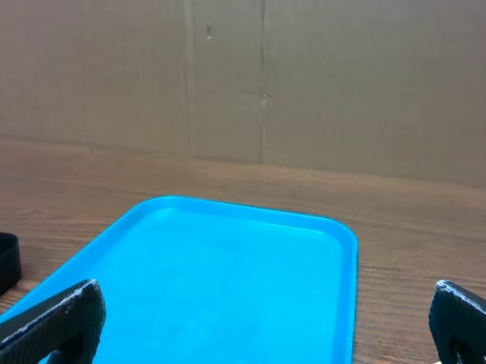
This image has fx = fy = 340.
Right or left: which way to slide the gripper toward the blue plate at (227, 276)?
left
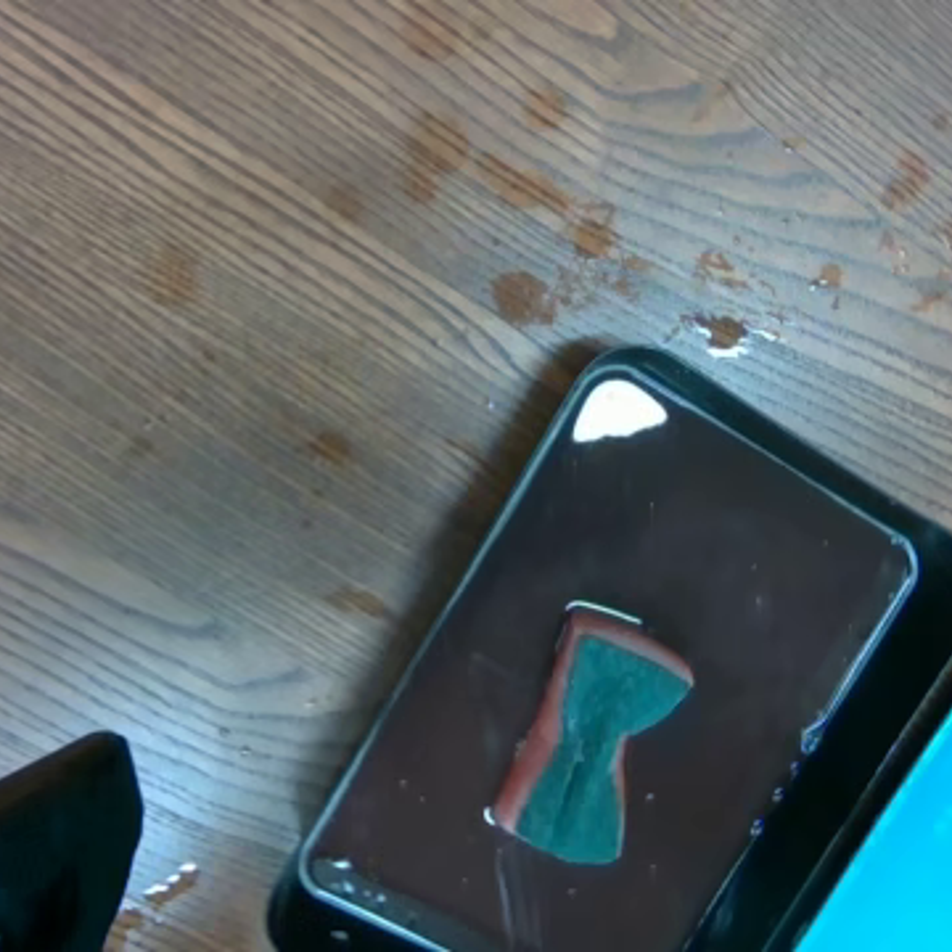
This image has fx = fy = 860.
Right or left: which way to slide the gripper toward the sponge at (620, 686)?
right
